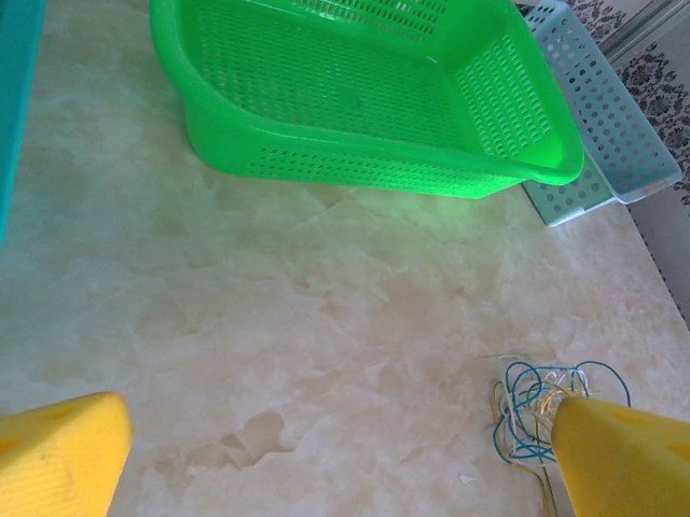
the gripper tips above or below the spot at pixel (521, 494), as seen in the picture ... Above
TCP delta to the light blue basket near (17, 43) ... 13.3 centimetres to the left; 7.7 centimetres up; 12.4 centimetres forward
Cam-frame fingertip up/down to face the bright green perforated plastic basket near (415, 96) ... Up
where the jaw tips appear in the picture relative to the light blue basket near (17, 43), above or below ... Below
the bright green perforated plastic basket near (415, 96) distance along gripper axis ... 42.7 centimetres
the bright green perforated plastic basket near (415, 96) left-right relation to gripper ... Right
